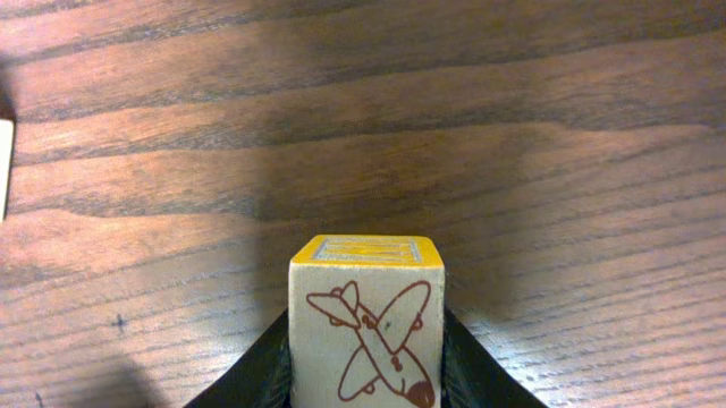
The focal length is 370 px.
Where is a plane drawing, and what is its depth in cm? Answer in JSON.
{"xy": [383, 362], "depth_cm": 7.3}
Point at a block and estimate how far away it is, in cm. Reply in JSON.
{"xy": [366, 278], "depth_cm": 7.3}
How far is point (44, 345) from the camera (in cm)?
11.0
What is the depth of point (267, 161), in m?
0.099
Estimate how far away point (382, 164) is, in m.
0.096
